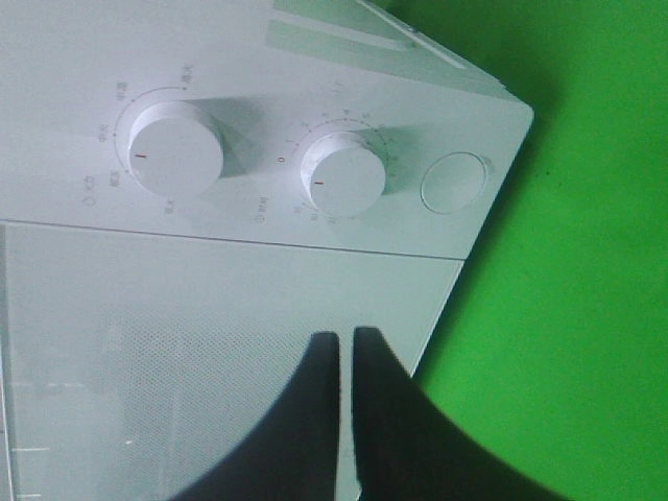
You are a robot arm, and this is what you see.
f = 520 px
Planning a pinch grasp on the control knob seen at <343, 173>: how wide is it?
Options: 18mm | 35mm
35mm
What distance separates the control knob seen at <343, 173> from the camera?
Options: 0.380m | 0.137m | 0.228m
0.228m
